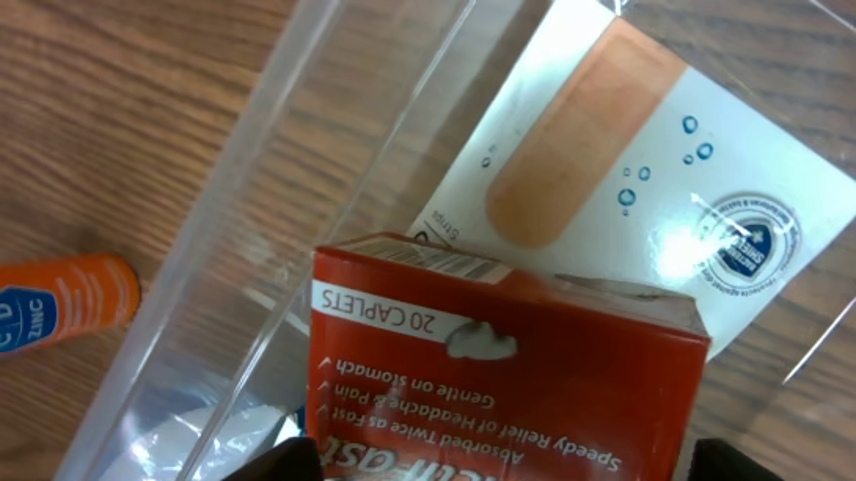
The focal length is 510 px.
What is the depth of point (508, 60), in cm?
15.3
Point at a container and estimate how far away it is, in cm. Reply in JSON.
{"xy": [852, 414], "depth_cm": 15.4}
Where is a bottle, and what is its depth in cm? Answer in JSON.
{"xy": [66, 297], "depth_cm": 15.8}
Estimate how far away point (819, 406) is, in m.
0.155
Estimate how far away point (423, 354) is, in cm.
9.5
